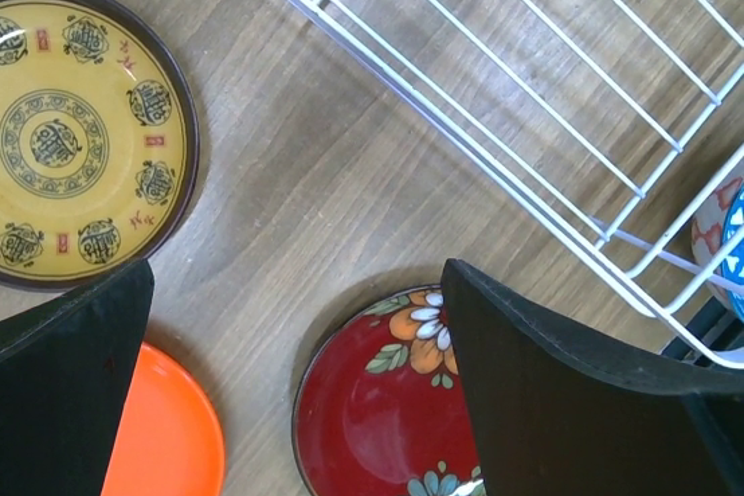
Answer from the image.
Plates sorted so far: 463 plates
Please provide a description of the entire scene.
A yellow plate with dark decorative emblems lies at the upper left of a brown wood-grain surface, with a plain orange-red dish below it and a dark red plate with painted flowers near the bottom centre. A white wire rack extends across the upper right, and part of a patterned object in blue, white and red is visible at the right edge. Two dark gripper fingers enter from the lower part of the view and partly cover the dishes.
What is the separation between the fingertips and the red floral plate located at x=376, y=414? Measure in millimetres.
185 mm.
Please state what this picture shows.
The picture shows several colourful plates and a white wire rack on a wooden surface, viewed from above between two dark gripper fingers.
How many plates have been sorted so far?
A total of 463 plates have been sorted so far.
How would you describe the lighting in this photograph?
The scene is evenly and adequately lit, with soft shadows beside the plates.
